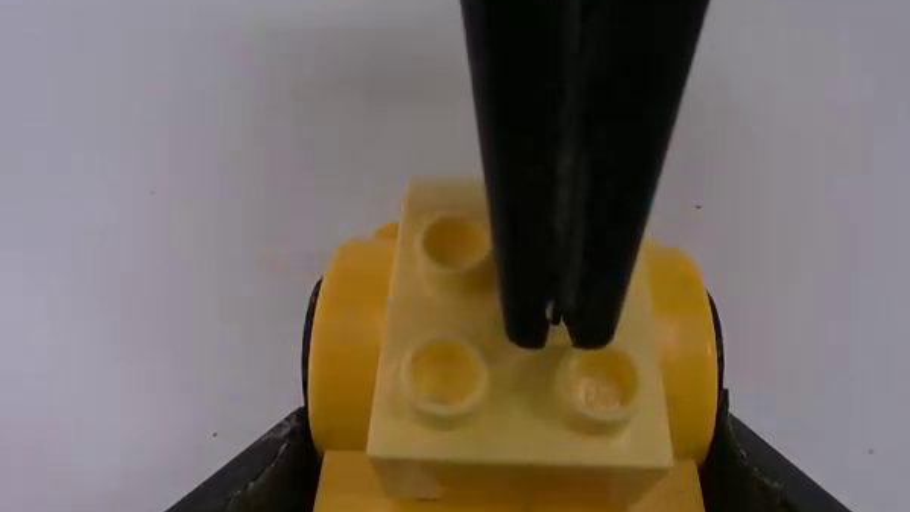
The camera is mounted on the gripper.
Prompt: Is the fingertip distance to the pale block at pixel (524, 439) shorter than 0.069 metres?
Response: Yes.

